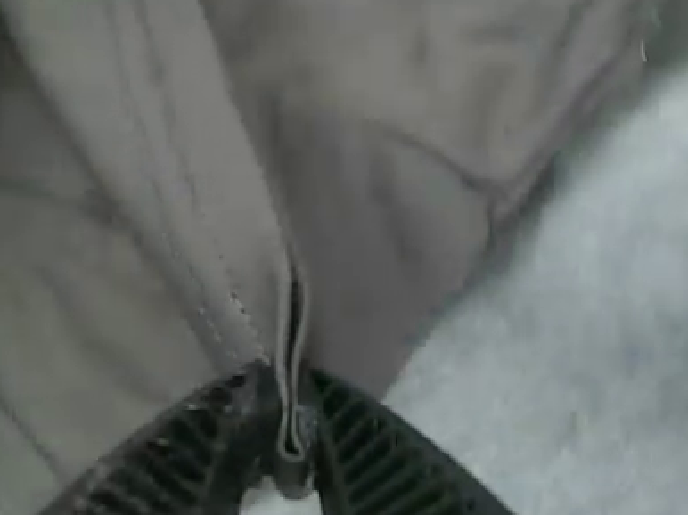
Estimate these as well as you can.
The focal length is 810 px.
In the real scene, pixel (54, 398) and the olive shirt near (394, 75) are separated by 12 cm, point to point.
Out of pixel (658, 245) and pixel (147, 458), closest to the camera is pixel (147, 458).
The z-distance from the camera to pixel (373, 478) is 11 cm.
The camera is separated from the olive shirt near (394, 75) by 21 cm.
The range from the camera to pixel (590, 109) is 22 cm.
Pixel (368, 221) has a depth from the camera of 21 cm.
